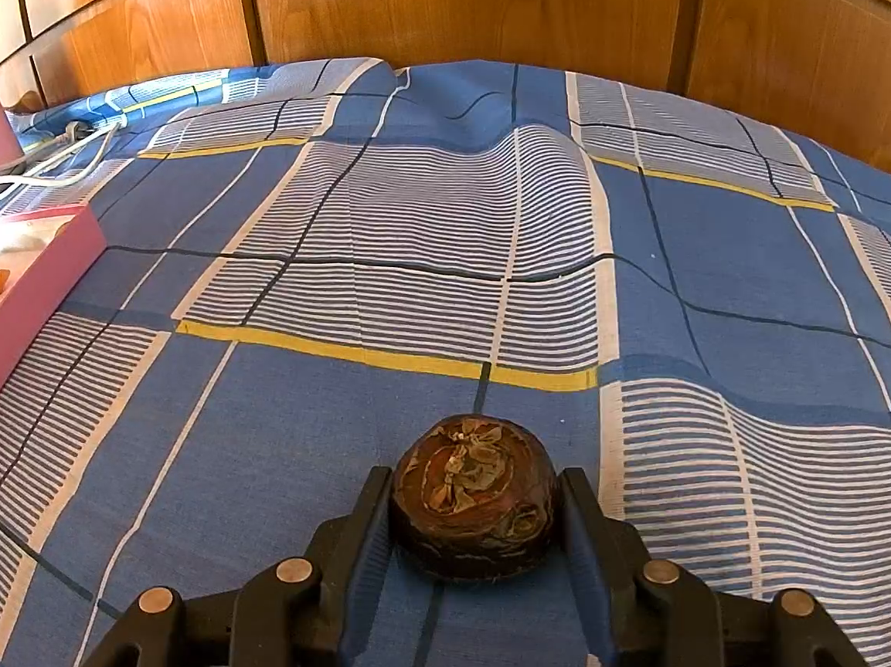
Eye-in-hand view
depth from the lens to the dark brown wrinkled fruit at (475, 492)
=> 10.3 centimetres
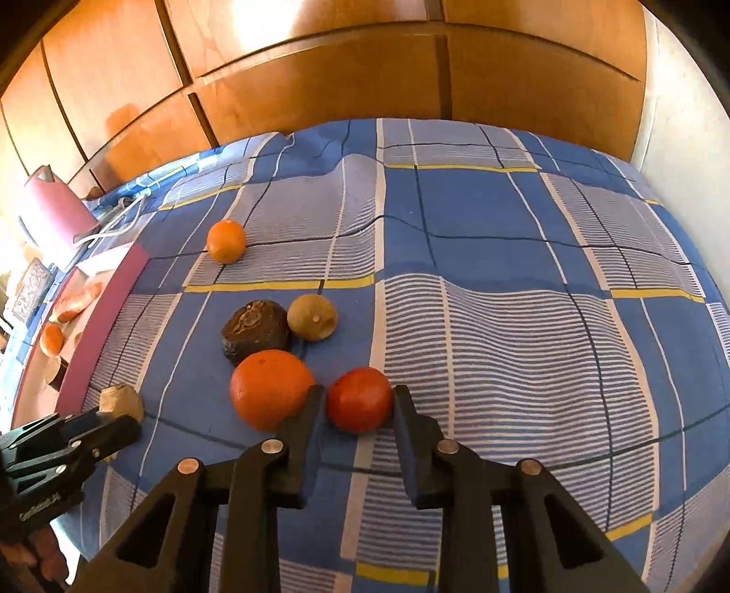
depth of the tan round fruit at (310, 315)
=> 14.2 centimetres
